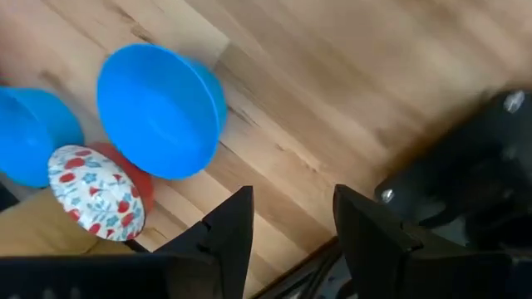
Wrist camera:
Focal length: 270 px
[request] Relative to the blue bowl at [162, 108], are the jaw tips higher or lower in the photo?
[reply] lower
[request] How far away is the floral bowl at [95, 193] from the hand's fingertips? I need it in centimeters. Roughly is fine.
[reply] 24 cm
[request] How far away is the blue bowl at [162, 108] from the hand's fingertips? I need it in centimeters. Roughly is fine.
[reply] 21 cm
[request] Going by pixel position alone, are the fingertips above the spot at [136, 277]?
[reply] yes
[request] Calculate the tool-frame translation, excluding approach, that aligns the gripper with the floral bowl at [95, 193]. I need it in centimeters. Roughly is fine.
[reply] left: 18 cm, down: 8 cm
